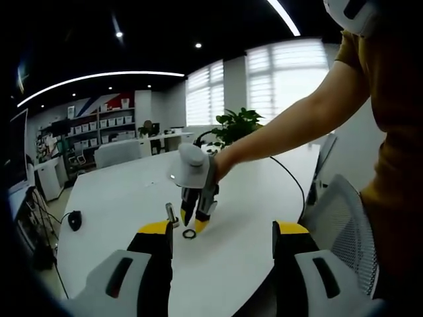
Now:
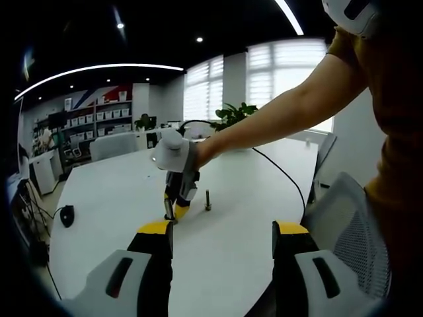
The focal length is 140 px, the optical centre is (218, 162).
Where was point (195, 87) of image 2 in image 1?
[197, 93]
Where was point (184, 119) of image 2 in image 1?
[187, 125]
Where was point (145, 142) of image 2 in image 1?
[149, 148]
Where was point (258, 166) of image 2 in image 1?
[259, 169]
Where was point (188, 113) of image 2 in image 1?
[190, 119]
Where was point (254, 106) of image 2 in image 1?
[254, 111]
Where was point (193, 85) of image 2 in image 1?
[195, 91]
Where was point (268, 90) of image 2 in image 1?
[268, 93]
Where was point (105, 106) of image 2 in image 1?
[108, 114]
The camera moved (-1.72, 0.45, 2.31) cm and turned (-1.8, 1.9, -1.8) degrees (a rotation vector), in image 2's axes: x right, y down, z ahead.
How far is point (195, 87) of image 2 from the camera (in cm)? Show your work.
Match in image 1: (197, 93)
Lens distortion: too large to triangulate
Depth by eye ≈ 330.3 cm
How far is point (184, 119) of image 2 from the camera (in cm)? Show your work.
Match in image 1: (187, 125)
Lens distortion: small
Corrected for the turn = (187, 125) rotated by (1.8, -1.9, 1.8) degrees = (183, 119)
Parallax in x = 183 - 184 = -1 px, too small to triangulate
Depth by eye ≈ 383.4 cm
